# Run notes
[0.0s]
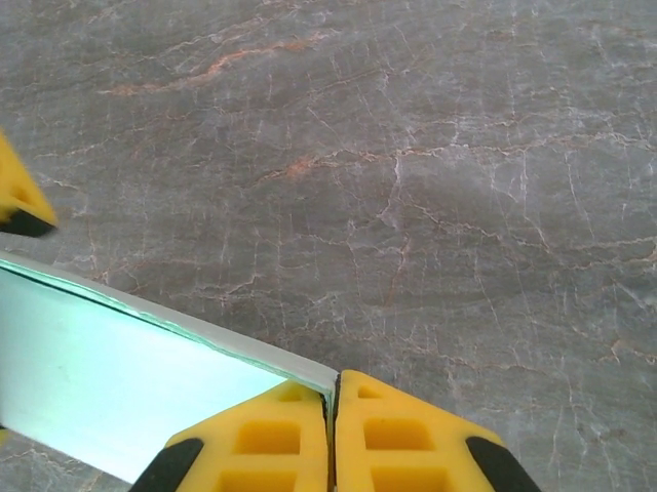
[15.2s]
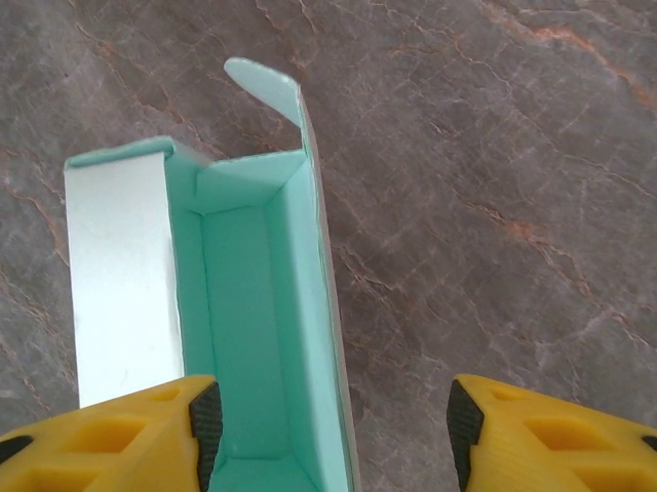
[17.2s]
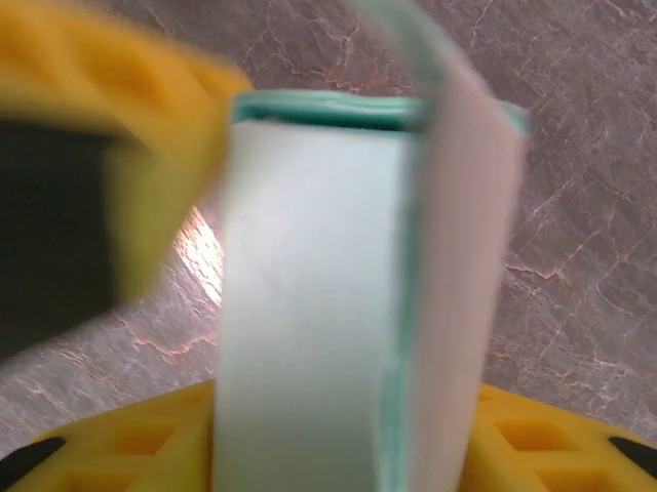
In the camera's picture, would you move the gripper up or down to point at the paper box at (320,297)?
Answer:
Camera frame says up.
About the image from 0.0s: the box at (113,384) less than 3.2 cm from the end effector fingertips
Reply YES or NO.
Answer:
NO
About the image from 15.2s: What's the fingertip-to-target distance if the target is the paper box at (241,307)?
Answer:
It's 14.4 cm.
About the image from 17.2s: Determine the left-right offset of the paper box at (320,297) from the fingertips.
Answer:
Something like 0.2 cm left.
